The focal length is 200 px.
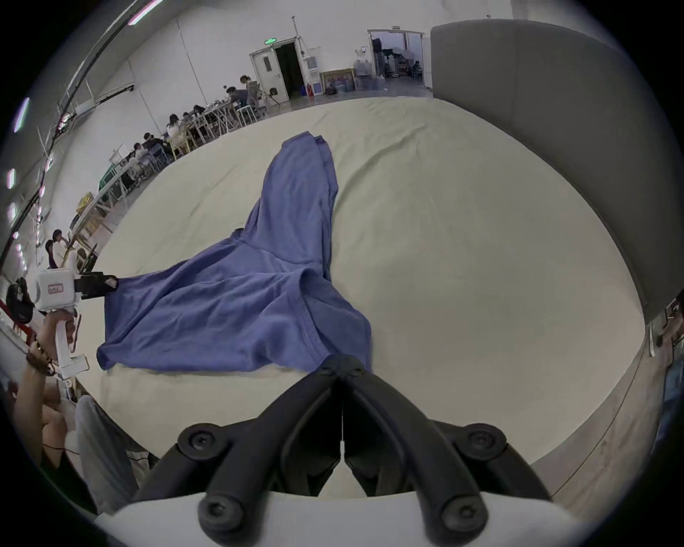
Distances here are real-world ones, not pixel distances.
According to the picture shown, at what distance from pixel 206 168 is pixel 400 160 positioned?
0.697m

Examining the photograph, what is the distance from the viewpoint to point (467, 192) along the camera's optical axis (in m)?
0.291

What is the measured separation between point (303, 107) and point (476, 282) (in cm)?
543.7

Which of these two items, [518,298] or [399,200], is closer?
[518,298]

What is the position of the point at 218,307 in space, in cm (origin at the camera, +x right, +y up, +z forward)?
(-15.5, -4.2, 22.2)

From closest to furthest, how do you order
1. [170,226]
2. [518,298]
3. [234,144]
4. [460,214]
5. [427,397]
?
[427,397], [518,298], [460,214], [170,226], [234,144]

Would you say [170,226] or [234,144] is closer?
[170,226]

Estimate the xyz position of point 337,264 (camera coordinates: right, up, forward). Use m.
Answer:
(-0.006, 0.012, 0.246)

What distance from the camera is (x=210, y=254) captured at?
27.8 centimetres

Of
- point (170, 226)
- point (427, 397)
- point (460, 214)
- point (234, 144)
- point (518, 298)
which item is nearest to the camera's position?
point (427, 397)

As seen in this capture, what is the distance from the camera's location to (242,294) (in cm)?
23.4

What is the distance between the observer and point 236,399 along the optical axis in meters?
0.173

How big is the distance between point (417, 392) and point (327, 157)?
0.464 metres

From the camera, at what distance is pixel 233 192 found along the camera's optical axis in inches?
16.01

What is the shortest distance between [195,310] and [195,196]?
0.429 m

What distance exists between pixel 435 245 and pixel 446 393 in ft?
0.568

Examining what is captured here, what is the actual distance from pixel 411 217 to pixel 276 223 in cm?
20.4

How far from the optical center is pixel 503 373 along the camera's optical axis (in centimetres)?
14.5

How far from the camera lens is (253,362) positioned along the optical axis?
18.9 cm

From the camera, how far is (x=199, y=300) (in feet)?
0.786

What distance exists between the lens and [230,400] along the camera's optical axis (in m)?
0.173

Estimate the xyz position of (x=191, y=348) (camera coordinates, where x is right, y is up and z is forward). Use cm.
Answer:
(-19.6, -9.7, 20.6)
